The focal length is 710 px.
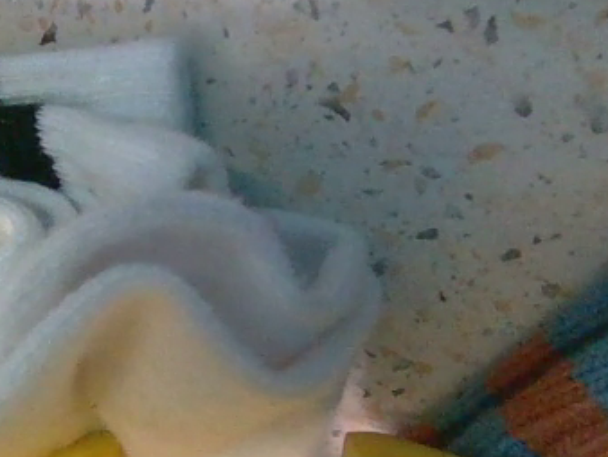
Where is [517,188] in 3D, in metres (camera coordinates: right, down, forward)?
(0.025, -0.005, 0.085)

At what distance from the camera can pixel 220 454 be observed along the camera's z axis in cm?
8.7

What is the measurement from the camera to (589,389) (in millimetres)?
91

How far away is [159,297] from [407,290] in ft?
0.113

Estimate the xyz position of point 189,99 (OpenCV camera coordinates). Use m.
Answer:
(-0.014, -0.016, 0.088)

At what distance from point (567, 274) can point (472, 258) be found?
0.011m

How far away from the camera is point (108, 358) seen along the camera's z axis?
0.078 metres

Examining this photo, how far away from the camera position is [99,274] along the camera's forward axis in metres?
0.076

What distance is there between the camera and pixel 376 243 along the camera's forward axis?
9.2cm

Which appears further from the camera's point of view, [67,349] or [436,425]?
[436,425]

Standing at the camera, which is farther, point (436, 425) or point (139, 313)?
point (436, 425)

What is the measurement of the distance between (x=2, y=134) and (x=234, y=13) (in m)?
0.033

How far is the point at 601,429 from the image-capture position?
0.092 metres

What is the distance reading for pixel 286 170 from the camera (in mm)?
91

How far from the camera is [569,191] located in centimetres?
8.4

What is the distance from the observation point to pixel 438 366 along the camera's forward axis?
9.7 centimetres

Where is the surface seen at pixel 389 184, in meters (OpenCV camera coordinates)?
(0.010, -0.005, 0.088)

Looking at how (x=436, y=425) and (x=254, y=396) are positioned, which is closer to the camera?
(x=254, y=396)

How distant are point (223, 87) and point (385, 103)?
0.066 ft

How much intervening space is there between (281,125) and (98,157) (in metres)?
0.023
